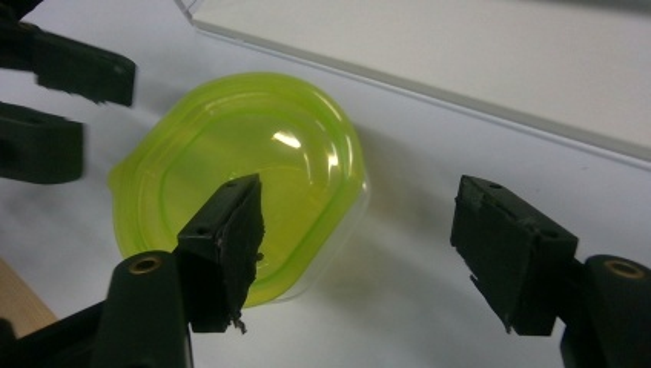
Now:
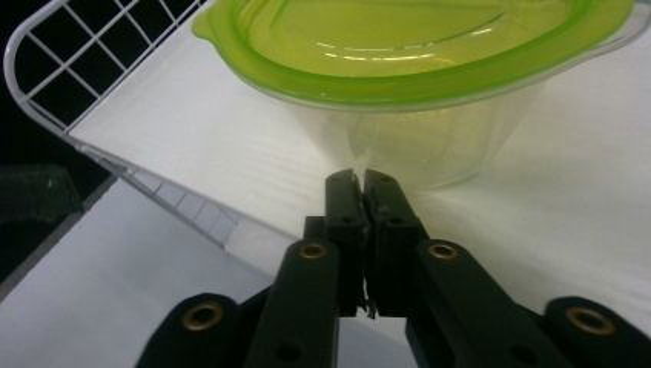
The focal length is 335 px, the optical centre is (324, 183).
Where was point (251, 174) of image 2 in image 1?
out of view
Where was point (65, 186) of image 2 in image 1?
moved
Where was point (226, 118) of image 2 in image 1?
out of view
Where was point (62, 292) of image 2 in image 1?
out of view
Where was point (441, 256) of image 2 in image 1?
on the gripper
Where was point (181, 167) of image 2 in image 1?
out of view
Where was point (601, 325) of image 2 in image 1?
on the gripper
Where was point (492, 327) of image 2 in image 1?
on the gripper
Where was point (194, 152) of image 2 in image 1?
out of view
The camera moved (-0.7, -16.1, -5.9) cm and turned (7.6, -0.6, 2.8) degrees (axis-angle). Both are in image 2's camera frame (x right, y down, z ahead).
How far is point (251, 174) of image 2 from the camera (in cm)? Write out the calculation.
In image 1: out of view, so can't triangulate
Estimated depth ≈ 14.2 cm
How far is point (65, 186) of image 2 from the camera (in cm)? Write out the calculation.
In image 1: it moved, so can't triangulate
Estimated depth ≈ 14.6 cm
